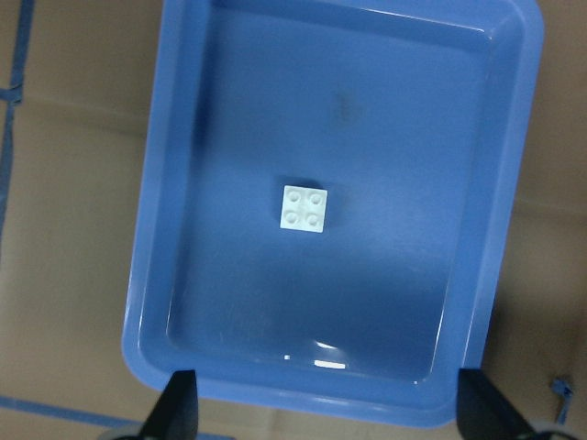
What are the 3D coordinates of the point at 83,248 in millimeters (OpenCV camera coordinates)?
(-167, 21, 333)

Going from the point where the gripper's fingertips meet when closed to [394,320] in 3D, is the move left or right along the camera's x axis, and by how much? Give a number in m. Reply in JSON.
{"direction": "right", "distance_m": 0.068}

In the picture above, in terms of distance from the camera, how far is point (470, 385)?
13.3 centimetres

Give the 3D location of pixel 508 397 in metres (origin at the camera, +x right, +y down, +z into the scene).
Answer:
(0.177, 0.146, 0.353)

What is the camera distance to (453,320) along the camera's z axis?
13.21 inches

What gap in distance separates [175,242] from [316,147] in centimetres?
13.2

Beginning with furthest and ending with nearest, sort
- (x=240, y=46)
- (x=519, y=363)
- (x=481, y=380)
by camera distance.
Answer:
(x=519, y=363) → (x=240, y=46) → (x=481, y=380)

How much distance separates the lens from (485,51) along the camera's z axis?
328 mm

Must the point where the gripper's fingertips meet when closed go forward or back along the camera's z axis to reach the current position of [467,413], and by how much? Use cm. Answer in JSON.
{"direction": "back", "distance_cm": 2.4}

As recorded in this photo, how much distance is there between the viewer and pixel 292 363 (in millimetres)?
344

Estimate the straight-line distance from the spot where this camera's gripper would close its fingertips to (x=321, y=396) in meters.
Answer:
0.175

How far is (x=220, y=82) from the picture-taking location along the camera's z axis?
323 mm

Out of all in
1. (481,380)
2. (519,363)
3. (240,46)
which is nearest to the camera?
(481,380)

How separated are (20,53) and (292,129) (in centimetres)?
21.3

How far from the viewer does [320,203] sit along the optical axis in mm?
313

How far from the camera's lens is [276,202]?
333 millimetres

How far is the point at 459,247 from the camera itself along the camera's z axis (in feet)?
1.108

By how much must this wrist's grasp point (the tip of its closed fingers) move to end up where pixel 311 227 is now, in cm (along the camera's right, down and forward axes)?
(-0.1, -5.3, 15.4)

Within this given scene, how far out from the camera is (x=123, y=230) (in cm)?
33.3

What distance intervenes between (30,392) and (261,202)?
9.56 inches

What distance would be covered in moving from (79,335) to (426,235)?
288 millimetres

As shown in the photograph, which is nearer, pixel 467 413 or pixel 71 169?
pixel 467 413

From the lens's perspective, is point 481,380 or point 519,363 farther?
point 519,363

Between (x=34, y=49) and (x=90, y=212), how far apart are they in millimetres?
129

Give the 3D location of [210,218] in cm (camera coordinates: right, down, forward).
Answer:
(-6.7, -0.3, 33.2)

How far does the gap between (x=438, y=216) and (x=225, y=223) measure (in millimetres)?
169
